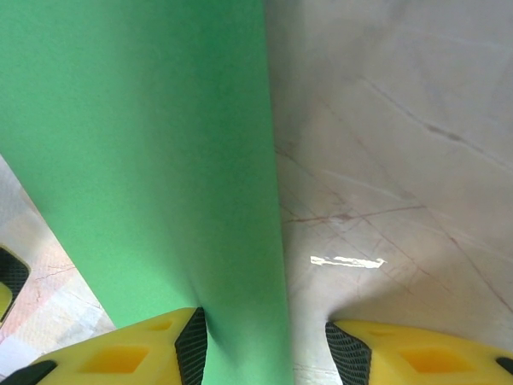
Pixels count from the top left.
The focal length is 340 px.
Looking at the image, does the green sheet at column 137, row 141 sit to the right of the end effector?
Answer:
no
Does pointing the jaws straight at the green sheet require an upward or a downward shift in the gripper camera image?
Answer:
up
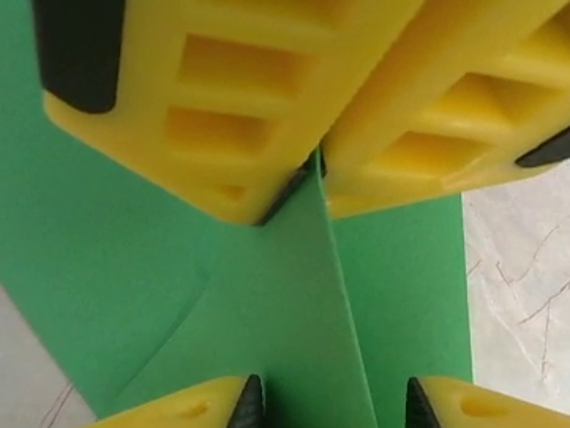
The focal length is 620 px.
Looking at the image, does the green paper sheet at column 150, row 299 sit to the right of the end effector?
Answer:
no
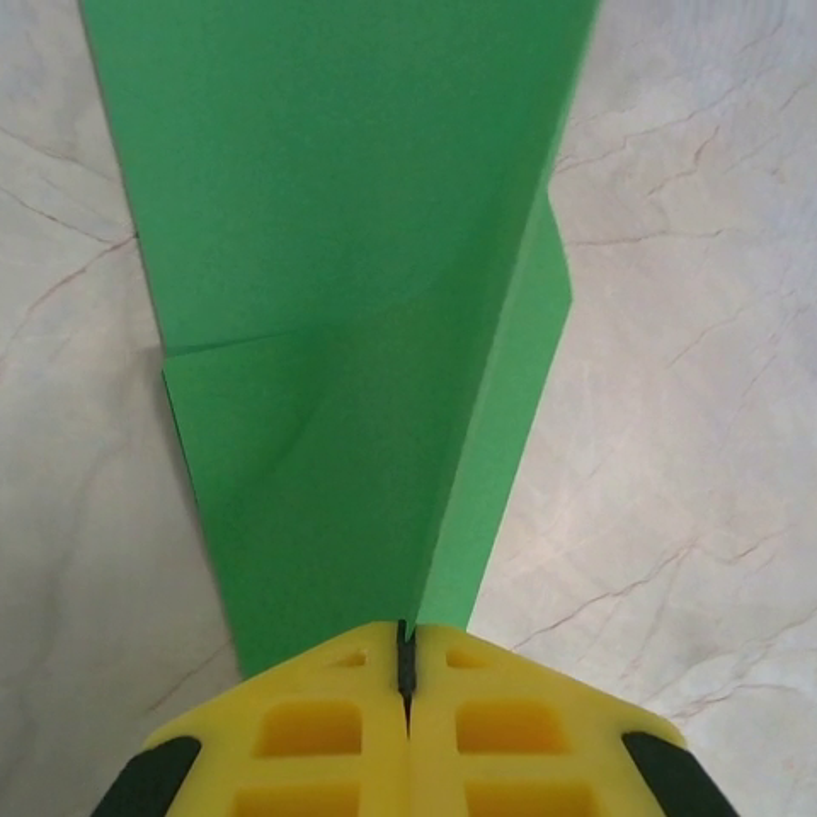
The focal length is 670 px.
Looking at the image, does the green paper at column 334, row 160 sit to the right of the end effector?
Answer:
no
